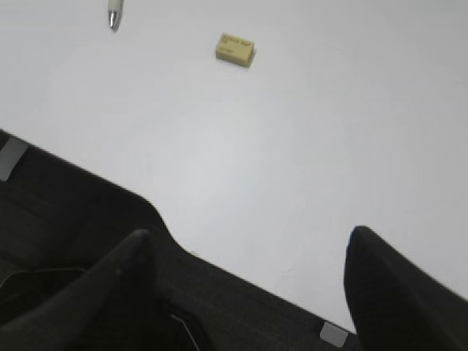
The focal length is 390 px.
- Give the two-axis move, ignoring depth, that centers the gripper on the eraser at column 234, row 49. Answer in a sentence.
- Before approaching the eraser at column 234, row 49, the arm must first move 1.1 centimeters to the left and 3.1 centimeters up.
- Does the TCP fall short of the eraser at column 234, row 49 after 70 centimeters along its heading? (yes/no)
- No.
